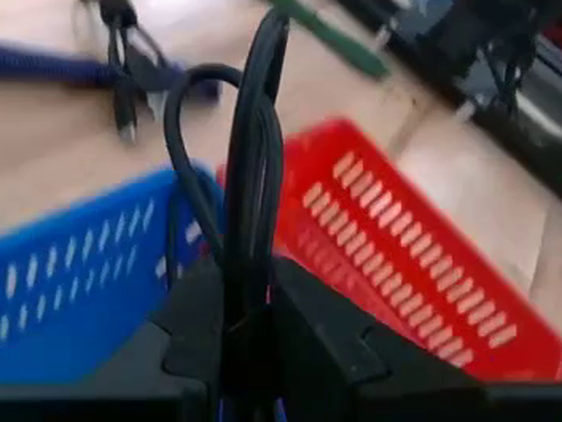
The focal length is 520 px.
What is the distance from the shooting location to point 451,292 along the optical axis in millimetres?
266

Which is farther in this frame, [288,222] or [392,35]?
[392,35]

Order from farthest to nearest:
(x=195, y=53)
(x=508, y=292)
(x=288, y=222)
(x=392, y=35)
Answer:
(x=392, y=35)
(x=195, y=53)
(x=288, y=222)
(x=508, y=292)

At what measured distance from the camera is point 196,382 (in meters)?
0.060

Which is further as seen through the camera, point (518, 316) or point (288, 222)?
point (288, 222)

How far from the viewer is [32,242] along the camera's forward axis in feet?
0.446

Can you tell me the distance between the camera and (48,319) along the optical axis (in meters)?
0.176

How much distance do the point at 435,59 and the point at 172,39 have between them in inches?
11.42

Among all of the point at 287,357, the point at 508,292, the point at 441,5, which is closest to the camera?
the point at 287,357

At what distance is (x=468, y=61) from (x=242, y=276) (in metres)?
0.492

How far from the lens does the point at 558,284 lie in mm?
425

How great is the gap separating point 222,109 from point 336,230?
104 mm

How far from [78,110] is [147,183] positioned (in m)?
0.109

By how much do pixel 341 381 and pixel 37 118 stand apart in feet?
0.716

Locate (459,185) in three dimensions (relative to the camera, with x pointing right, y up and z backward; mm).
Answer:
(139, 21, -436)

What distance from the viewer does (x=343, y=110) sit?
40.6 centimetres

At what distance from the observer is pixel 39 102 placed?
239mm

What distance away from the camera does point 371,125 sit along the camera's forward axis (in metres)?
0.416

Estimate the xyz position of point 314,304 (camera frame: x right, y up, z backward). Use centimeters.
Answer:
(0.5, -1.5, -8.3)

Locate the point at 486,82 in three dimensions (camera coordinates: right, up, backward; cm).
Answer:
(19.8, 12.7, -53.7)

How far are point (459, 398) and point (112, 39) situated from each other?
0.266m

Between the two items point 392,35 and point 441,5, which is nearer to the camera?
point 392,35

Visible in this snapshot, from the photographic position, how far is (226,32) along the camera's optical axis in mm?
381
